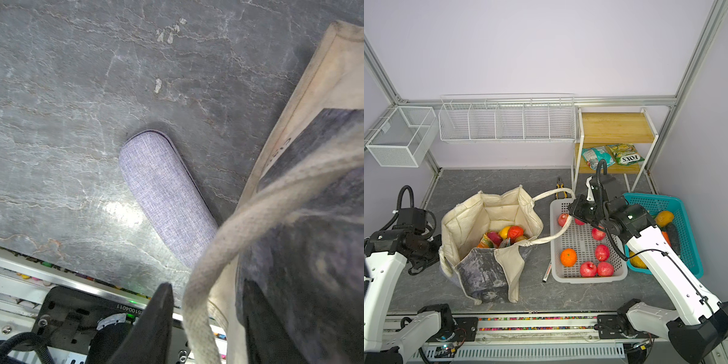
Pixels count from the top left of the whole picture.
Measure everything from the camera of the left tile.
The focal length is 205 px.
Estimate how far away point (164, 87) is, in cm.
22.9
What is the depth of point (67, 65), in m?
0.209
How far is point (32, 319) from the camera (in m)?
0.249
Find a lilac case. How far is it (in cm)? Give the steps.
Pixel: (164, 195)
Opposite edges: (143, 212), (194, 183)
Span in pixels = sqrt((194 - 143)^2 + (212 - 183)^2) = 59 px
True span: about 6.4 cm
Depth = focal length * true span / span in pixels = 205 * 6.4 / 59 = 22.2 cm
